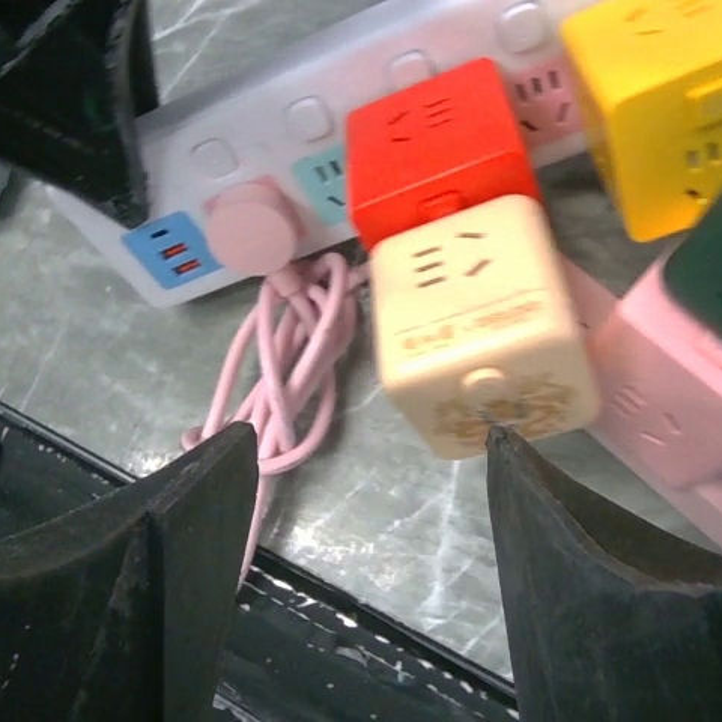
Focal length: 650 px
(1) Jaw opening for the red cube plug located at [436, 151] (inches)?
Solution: About 2.2 inches.
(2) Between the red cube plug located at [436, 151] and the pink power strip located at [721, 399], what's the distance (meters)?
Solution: My estimate is 0.112 meters.
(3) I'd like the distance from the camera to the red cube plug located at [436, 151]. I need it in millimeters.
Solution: That's 204 millimeters.
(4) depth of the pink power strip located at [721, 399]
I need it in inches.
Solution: Looks like 7.3 inches.
